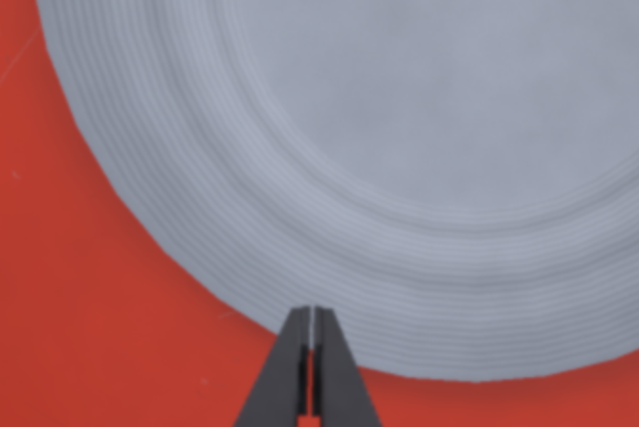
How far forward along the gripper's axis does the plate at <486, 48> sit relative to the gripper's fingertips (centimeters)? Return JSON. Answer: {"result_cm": 8.0}
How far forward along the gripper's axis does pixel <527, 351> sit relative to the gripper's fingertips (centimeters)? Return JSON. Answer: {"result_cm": 6.3}
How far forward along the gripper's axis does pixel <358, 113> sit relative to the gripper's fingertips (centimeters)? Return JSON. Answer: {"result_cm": 8.0}
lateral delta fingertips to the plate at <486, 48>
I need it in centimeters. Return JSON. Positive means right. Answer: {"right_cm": 5.3}
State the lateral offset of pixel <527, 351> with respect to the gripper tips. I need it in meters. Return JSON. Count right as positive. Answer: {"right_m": 0.069}
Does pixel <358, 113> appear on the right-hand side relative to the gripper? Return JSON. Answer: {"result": true}
